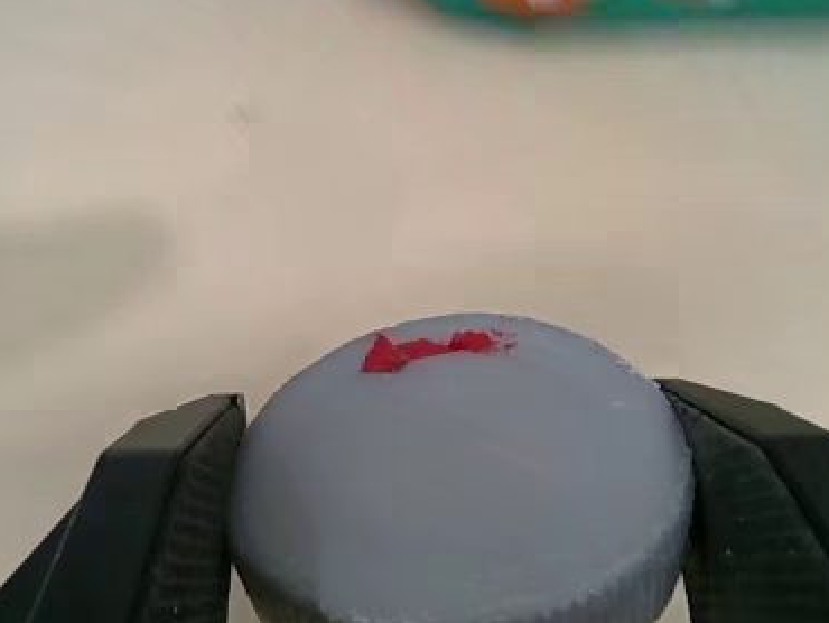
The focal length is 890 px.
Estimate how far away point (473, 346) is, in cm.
10.1
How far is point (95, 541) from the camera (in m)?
0.068
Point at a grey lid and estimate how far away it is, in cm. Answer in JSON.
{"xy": [460, 525], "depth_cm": 8.0}
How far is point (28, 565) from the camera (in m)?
0.068
